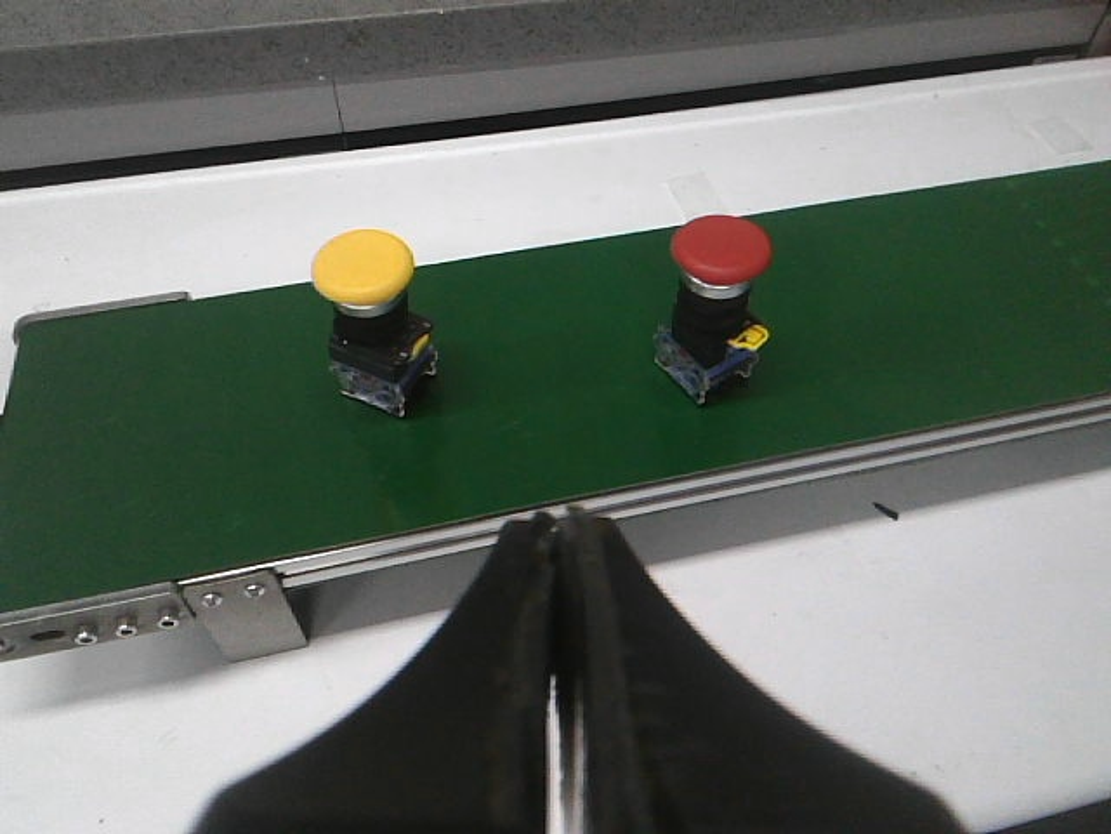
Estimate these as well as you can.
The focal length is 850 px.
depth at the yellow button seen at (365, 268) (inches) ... 12.7
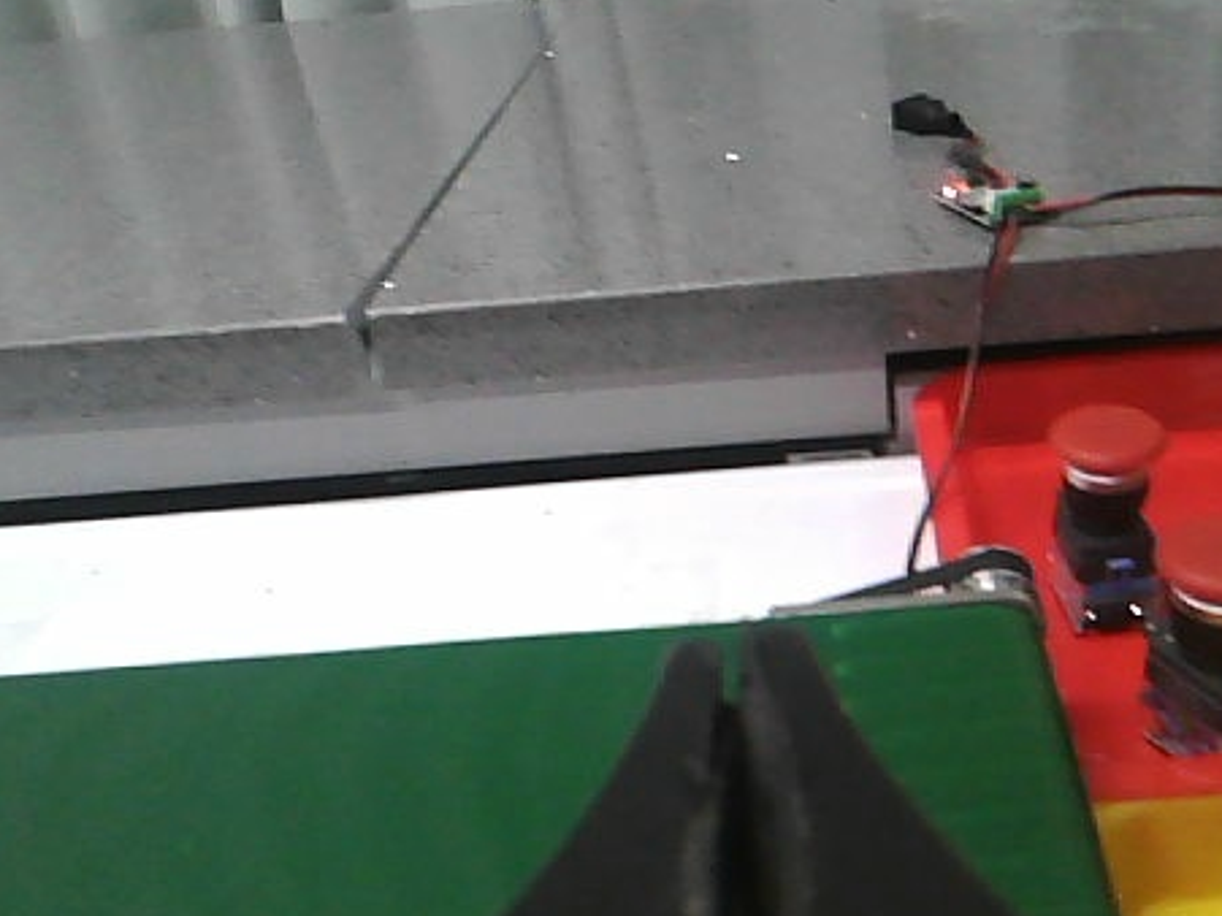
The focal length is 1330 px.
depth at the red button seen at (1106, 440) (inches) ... 17.5
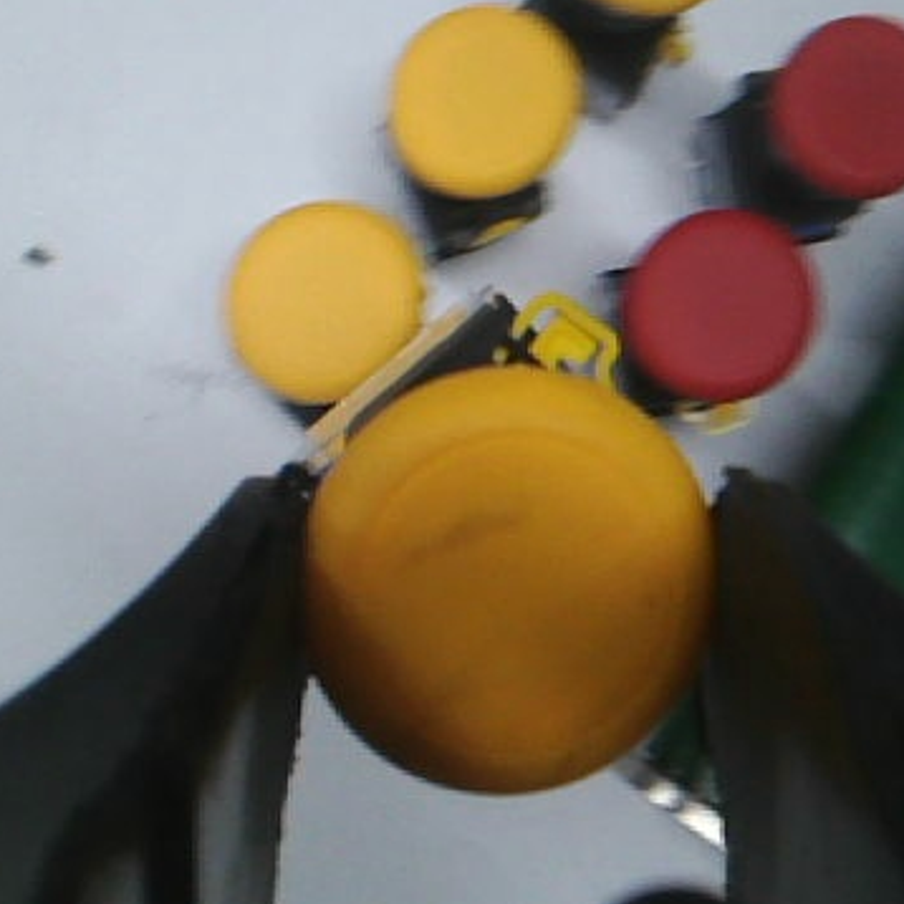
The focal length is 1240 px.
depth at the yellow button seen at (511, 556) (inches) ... 4.5
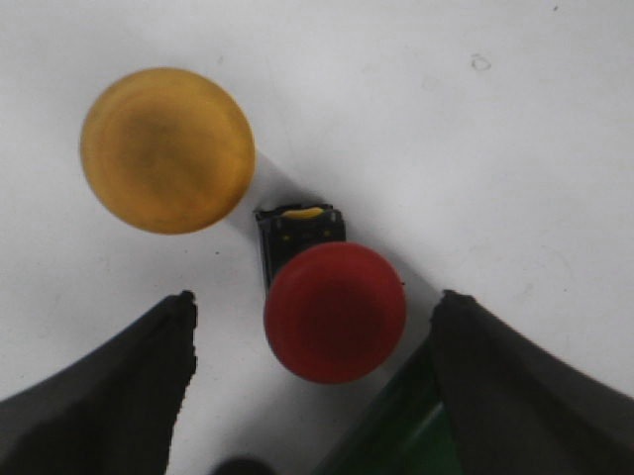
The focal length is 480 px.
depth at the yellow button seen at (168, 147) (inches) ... 4.3
